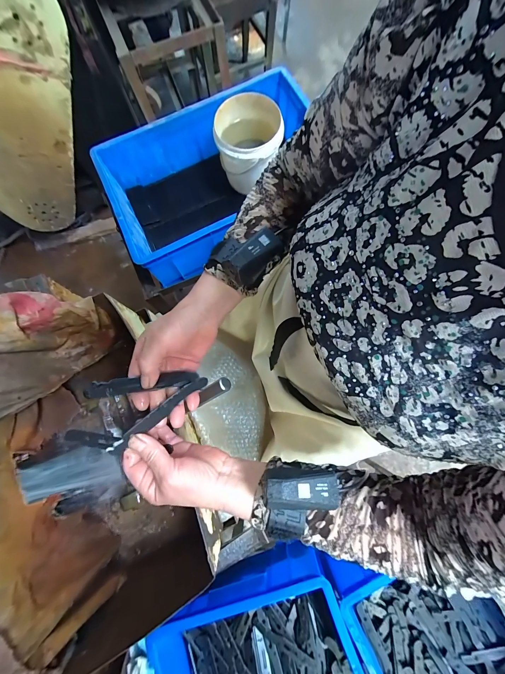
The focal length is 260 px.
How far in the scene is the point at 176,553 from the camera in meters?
0.52

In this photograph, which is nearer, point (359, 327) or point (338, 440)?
point (359, 327)

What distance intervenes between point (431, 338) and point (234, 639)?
24.27 inches

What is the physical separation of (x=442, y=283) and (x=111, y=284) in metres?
1.60

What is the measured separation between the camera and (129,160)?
678 mm

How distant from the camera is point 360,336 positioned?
208 mm

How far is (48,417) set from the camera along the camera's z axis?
0.50 metres

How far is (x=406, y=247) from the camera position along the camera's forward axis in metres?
0.17

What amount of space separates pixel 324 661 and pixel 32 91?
156.8cm

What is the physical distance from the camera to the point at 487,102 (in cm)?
13.3

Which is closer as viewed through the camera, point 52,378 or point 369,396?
point 369,396

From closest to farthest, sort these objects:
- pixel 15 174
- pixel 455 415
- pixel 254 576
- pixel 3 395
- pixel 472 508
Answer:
pixel 455 415
pixel 472 508
pixel 3 395
pixel 254 576
pixel 15 174

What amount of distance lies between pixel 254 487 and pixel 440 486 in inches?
6.92

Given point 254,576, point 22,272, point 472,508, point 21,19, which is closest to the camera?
point 472,508

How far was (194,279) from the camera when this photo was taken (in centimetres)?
68.8

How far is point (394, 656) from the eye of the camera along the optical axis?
1.560 ft

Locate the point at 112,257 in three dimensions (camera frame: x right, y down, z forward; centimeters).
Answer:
(-78.5, -44.8, 146.4)

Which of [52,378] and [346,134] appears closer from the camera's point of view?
[346,134]

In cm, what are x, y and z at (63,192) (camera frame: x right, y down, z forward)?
(-79.8, -60.9, 110.3)

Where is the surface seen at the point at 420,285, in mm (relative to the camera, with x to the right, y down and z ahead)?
(112, -34, 173)

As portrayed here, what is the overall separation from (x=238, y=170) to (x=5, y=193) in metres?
1.03

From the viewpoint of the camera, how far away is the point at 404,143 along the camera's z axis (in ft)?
0.57

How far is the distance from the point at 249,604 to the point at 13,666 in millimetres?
288
